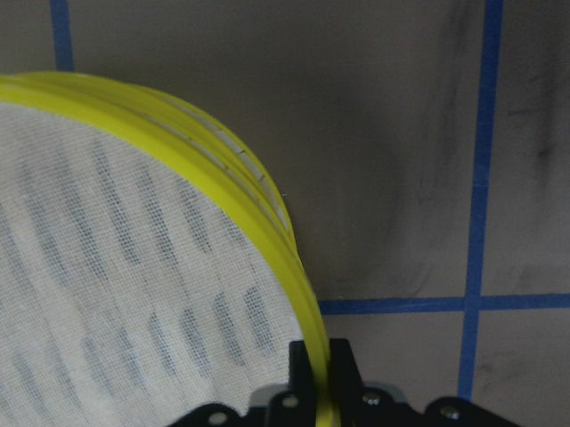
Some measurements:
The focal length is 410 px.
Which has the larger depth value, pixel (385,259) or pixel (191,276)?

Pixel (385,259)

What's the range from the camera to pixel (391,136)? [mm]

244 millimeters

How far is pixel (75,240) from me, looking through this camera? [mm]

162 millimeters

Tell me the distance between pixel (180,54) and pixel (75,240). [mm]

125 millimeters

Find the depth of pixel (44,36). [mm]

230 millimeters

